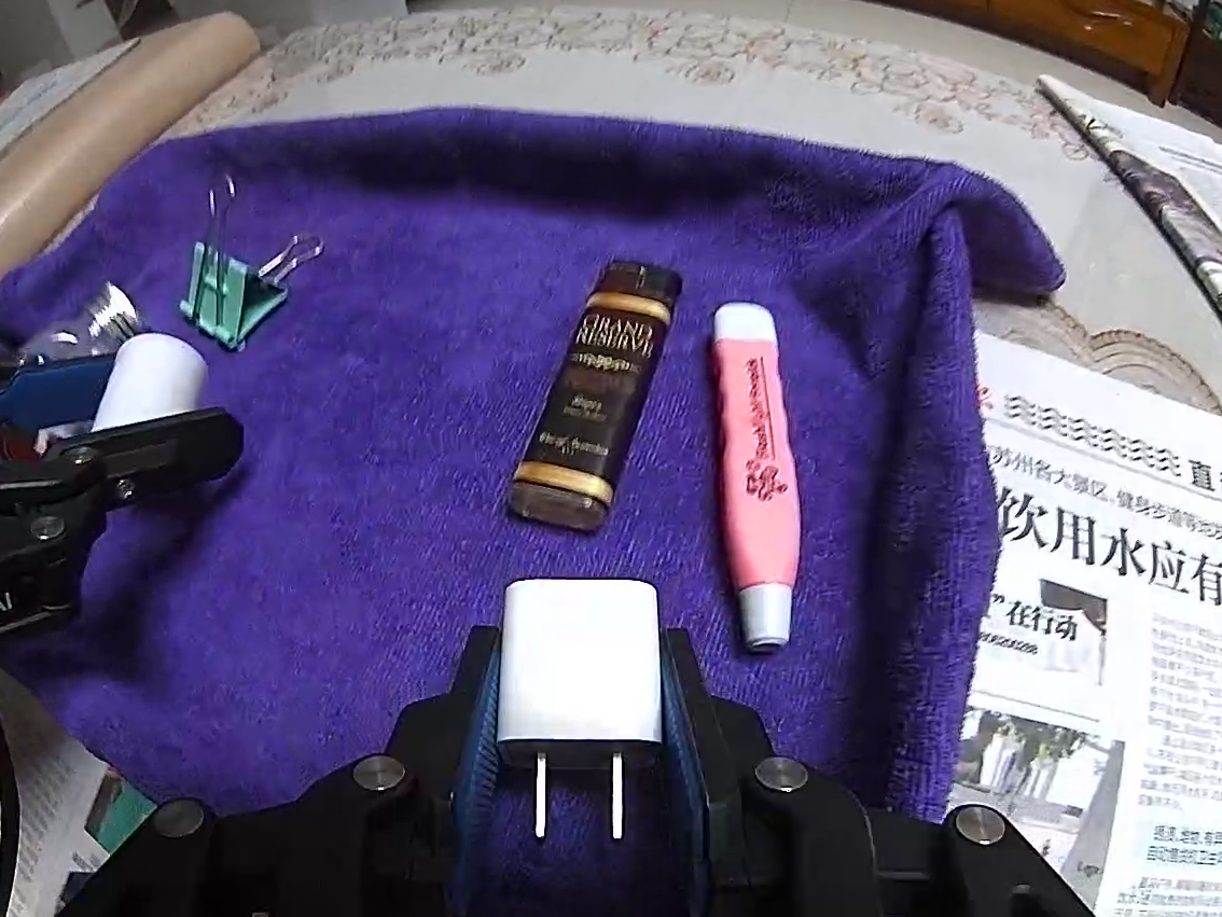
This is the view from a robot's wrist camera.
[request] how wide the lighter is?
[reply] 0.022 metres
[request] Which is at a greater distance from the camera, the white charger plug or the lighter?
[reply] The lighter
